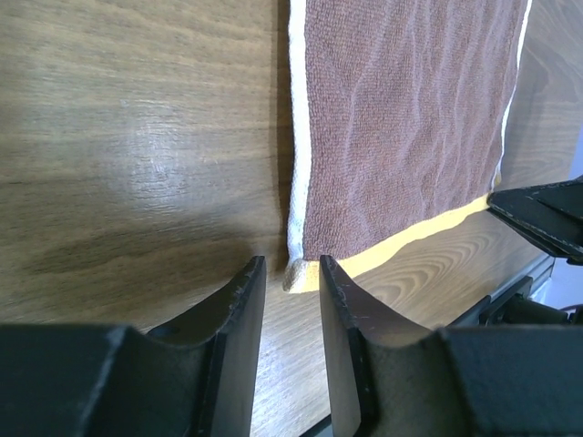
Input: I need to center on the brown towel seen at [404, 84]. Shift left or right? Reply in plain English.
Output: Hmm, right.
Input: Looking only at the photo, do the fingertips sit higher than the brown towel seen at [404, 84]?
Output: No.
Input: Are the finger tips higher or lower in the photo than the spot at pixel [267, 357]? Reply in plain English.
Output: The finger tips are higher in the photo.
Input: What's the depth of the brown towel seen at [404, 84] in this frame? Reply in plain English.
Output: Somewhere near 18.9 centimetres.
